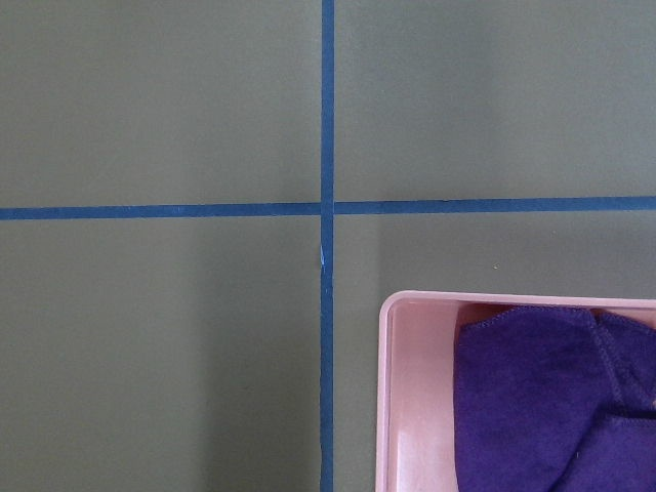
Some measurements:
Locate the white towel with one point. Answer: The camera can't see the white towel from here.
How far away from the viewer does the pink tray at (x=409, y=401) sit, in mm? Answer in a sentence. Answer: The camera is 356 millimetres from the pink tray at (x=409, y=401).
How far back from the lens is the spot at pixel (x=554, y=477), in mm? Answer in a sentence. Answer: It's 330 millimetres away.
